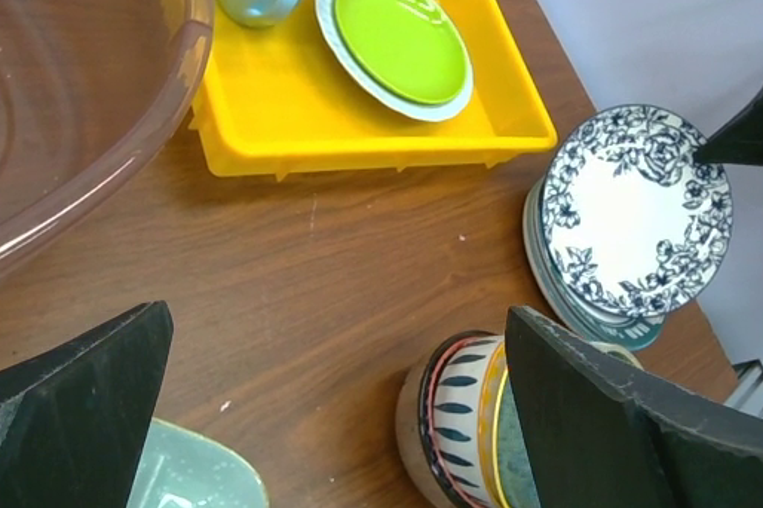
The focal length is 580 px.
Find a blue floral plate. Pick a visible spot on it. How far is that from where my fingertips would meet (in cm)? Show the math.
Where the fingertips would meet: at (335, 317), depth ≈ 14.8 cm
Blue floral plate: at (636, 216), depth ≈ 61.2 cm
Ahead = object depth − fingertip depth = 61.2 − 14.8 = 46.4 cm
Right of the fingertips ≈ 29.4 cm
Down from the fingertips ≈ -3.0 cm
Distance = √(ahead² + right² + down²) = √(46.4² + 29.4² + (-3.0)²) = 55.0 cm
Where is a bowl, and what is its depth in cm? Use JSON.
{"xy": [49, 20], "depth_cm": 40.0}
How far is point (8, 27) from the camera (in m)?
0.382
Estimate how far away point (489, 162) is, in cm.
58.9
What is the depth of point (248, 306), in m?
0.400
